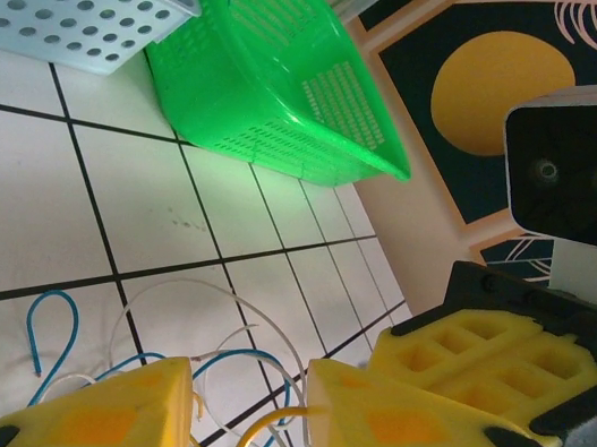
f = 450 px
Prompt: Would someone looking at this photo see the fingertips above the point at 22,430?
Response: Yes

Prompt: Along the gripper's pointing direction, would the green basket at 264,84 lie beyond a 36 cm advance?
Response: No

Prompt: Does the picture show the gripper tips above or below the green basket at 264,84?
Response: Below

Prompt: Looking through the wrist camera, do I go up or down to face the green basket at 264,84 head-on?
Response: Up

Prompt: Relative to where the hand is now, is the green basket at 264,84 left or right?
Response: Right

